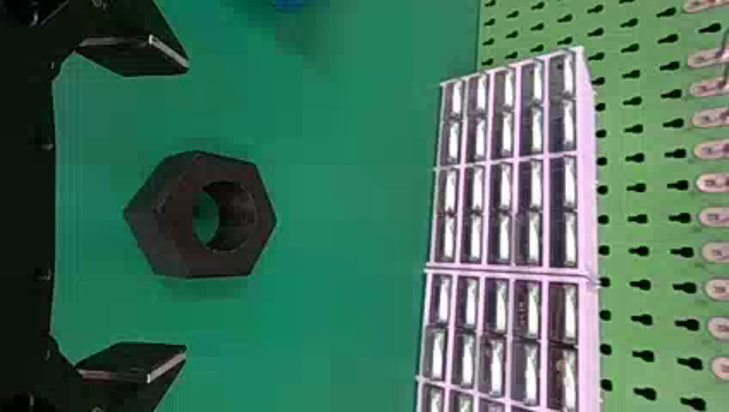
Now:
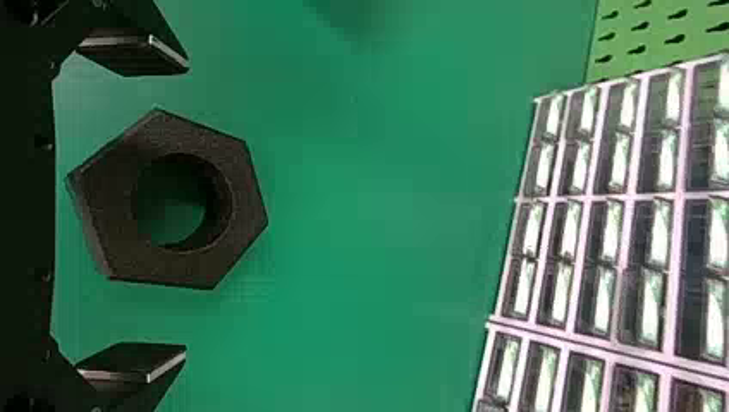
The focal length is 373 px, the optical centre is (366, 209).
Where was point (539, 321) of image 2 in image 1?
[462, 261]
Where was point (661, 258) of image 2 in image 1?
[537, 202]
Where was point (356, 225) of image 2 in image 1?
[324, 209]
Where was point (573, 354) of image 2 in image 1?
[487, 279]
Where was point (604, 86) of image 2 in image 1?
[491, 73]
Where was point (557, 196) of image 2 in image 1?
[466, 163]
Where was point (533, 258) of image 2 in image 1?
[453, 214]
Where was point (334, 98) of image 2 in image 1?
[295, 111]
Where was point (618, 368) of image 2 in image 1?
[517, 282]
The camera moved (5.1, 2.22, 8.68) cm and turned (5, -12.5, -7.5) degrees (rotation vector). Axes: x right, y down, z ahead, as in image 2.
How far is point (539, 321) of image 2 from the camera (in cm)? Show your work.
In image 1: (462, 261)
Lens distortion: small
Corrected for the turn = (462, 261) rotated by (-5, 12.5, 7.5) degrees = (547, 320)
Shift in x = 547 - 539 = 8 px, too small to triangulate
Depth by eye ≈ 41.5 cm
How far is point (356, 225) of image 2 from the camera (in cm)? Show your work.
In image 1: (324, 209)
Lens distortion: small
Corrected for the turn = (324, 209) rotated by (-5, 12.5, 7.5) degrees = (404, 242)
Shift in x = 404 - 356 = 48 px
Pixels from centre = 404 - 366 = 38 px
Depth = (focal length · move right - pixels from centre · move ahead) / shift = (373 · 5.1 - 38 · 8.68) / 48 = (1902.3 - 329.84) / 48 = 1572.46 / 48 = 32.8 cm
